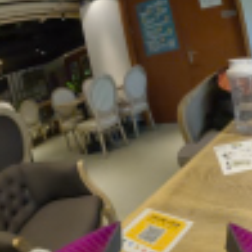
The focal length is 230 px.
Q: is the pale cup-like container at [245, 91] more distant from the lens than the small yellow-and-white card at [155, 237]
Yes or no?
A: Yes
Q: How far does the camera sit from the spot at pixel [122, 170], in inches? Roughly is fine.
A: 97
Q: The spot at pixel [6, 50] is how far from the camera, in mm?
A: 4724
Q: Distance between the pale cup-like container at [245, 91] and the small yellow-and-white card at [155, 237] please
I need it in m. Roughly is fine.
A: 0.45
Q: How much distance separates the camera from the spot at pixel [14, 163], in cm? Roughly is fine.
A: 153
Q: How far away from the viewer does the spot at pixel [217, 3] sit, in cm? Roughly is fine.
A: 248
